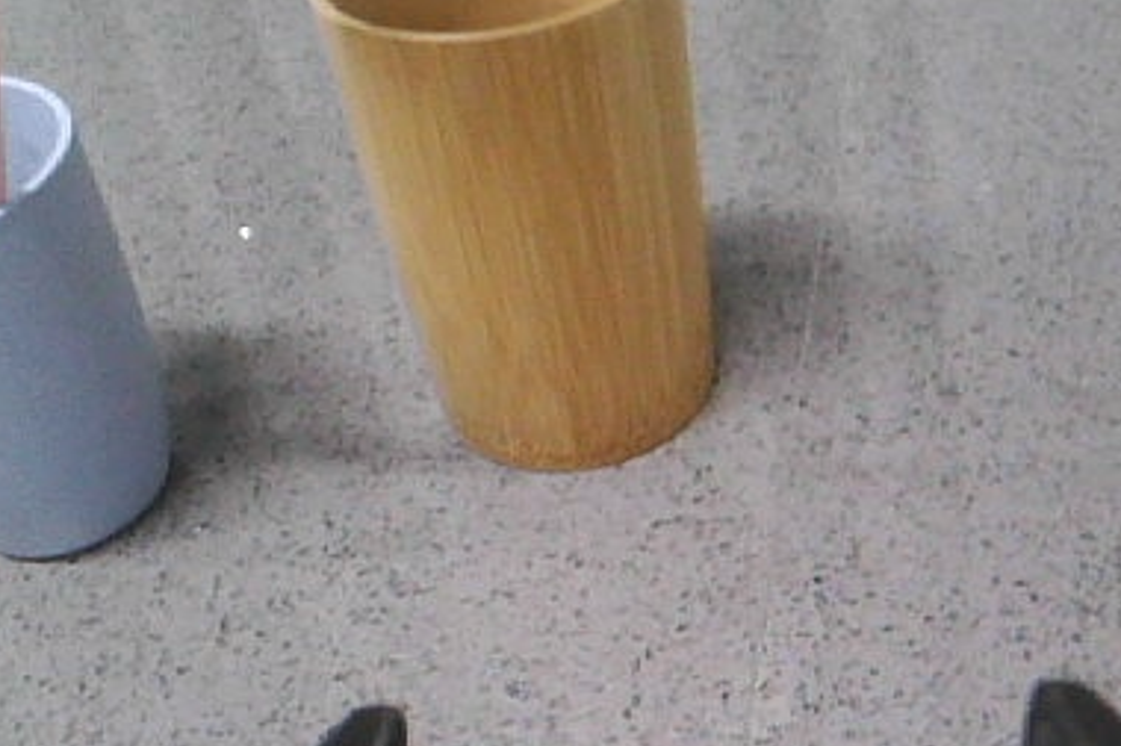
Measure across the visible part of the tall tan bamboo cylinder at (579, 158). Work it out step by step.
Physical size: about 7.6 cm
Edges: (382, 220), (692, 123)
Apparent size = sqrt((692 - 382)^2 + (220 - 123)^2) = 325 px
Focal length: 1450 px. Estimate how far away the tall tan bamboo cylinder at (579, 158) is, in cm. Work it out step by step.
Depth = focal length * physical size / apparent size = 1450 * 7.6 / 325 = 33.9 cm
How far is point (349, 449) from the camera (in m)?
0.397
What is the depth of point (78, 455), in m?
0.353
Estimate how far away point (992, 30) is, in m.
0.535
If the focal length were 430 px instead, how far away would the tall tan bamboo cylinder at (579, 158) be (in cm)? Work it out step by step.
Depth = focal length * physical size / apparent size = 430 * 7.6 / 325 = 10.1 cm
